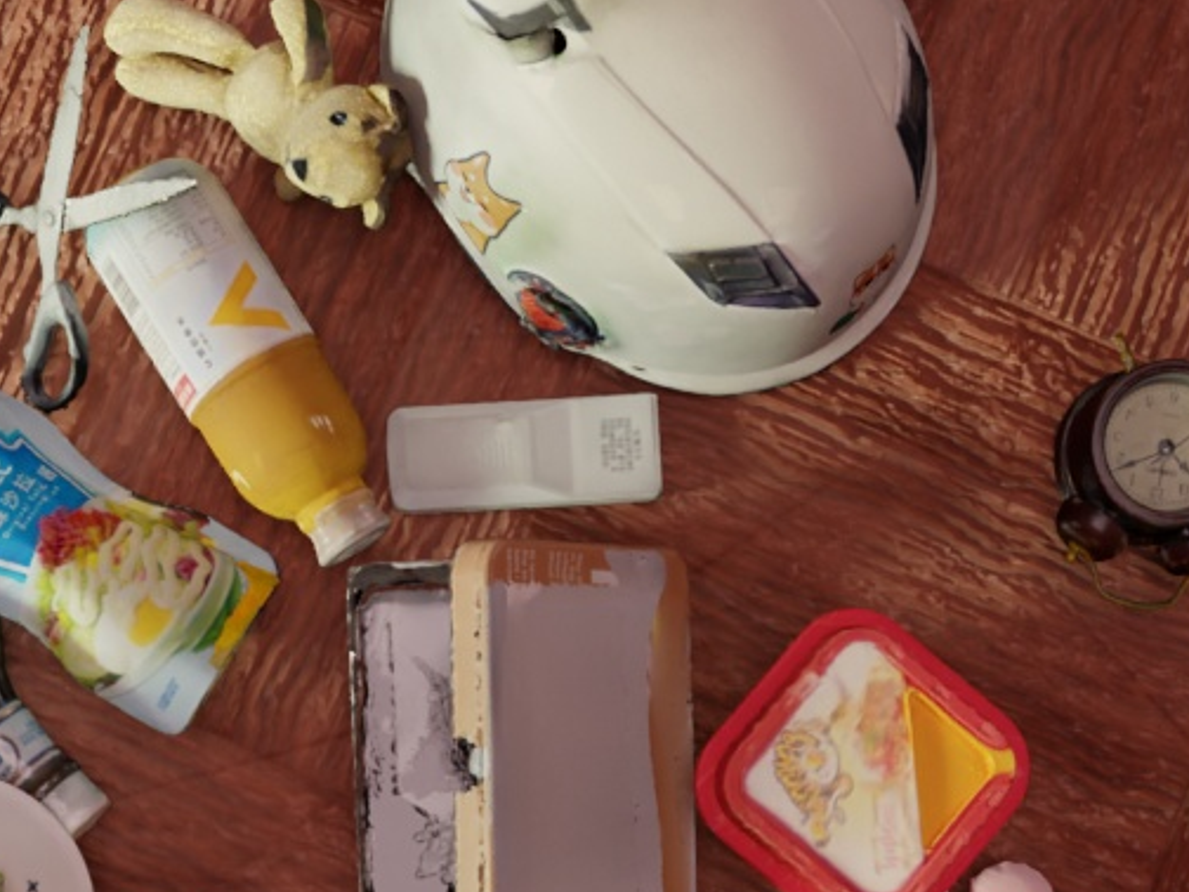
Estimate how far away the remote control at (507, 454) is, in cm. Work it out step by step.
Opposite edges: (385, 462), (660, 447)
Physical span across the view: about 12.6 cm
Span in pixels = sqrt((660 - 385)^2 + (462 - 447)^2) = 275 px
Focal length: about 2160 px
Depth = focal length * physical span / span in pixels = 2160 * 12.6 / 275 = 99.0 cm
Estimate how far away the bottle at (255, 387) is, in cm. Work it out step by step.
Opposite edges: (131, 176), (366, 550)
Physical span across the view: about 19.7 cm
Span in pixels = sqrt((366 - 131)^2 + (550 - 176)^2) = 442 px
Depth = focal length * physical span / span in pixels = 2160 * 19.7 / 442 = 96.3 cm
